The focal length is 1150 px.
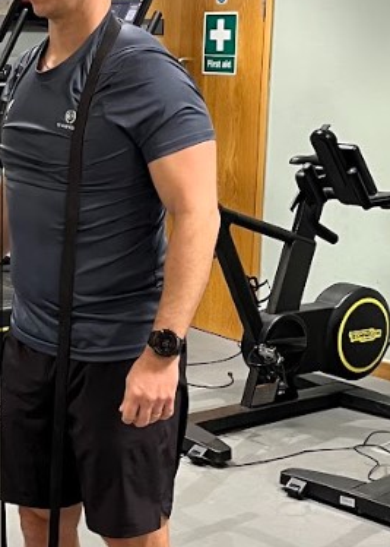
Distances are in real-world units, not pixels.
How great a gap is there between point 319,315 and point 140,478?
2.90 m

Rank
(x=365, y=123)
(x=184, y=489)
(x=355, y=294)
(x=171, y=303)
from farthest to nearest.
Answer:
(x=365, y=123)
(x=355, y=294)
(x=184, y=489)
(x=171, y=303)

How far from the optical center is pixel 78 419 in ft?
7.28

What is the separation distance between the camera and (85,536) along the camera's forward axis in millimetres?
3751

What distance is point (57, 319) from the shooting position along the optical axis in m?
2.23

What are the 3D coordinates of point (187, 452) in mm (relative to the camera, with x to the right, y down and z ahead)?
(-30, 720, 4615)

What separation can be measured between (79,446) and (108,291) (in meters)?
0.31

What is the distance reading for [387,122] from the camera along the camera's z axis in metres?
5.97

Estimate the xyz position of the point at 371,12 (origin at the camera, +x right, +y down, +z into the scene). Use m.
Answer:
(0.91, -1.34, 5.98)

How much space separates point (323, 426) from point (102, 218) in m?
3.19

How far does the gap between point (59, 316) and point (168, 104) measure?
46 cm

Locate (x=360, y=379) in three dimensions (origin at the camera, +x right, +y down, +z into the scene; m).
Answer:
(0.80, 0.52, 5.65)

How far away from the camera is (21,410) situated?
2.31 metres

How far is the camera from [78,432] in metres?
2.23

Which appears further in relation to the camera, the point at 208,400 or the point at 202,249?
the point at 208,400

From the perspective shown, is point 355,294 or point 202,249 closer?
point 202,249

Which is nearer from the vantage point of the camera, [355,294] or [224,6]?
[355,294]

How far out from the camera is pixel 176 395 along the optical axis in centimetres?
229

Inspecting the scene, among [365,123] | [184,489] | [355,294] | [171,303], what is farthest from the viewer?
[365,123]

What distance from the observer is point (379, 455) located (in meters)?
4.79

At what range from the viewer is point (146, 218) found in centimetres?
219

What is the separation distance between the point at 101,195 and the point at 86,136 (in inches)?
4.4

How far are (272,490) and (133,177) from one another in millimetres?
2439
